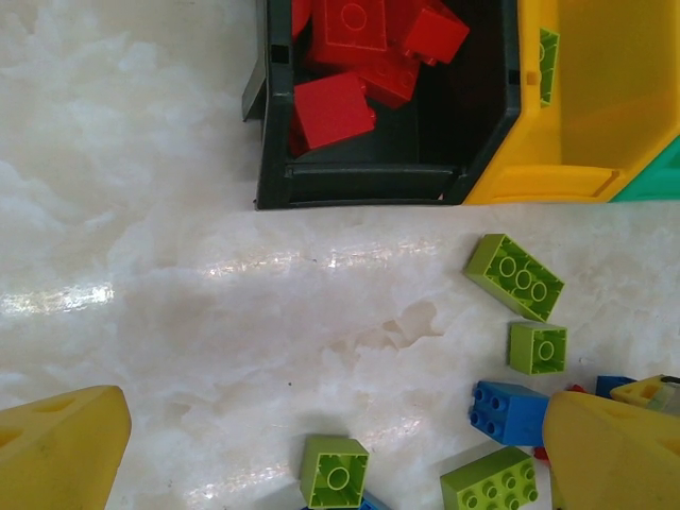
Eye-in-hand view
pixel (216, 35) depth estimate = 8.9 in
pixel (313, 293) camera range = 9.8 in
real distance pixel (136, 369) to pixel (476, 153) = 8.3 in
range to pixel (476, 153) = 8.5 in
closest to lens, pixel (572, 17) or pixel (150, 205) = pixel (150, 205)
